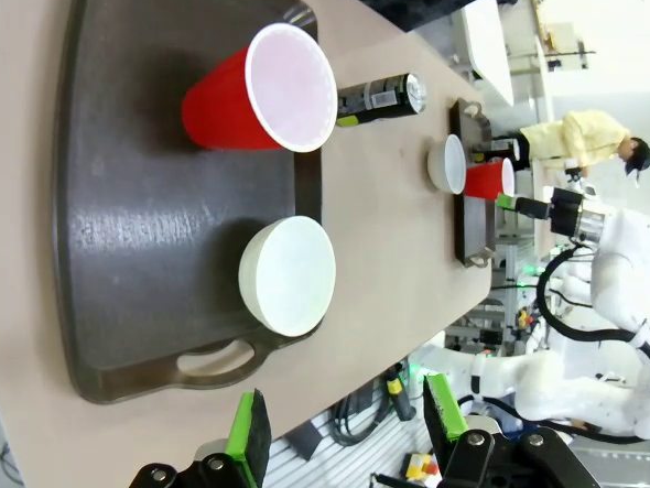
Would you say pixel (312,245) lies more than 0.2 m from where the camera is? Yes.
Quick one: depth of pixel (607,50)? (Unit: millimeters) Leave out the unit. 2778
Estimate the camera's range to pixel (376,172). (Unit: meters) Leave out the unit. 0.612
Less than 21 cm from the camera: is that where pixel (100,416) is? No.
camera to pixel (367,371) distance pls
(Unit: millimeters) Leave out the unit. 609
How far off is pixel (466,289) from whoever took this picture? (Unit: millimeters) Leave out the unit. 970
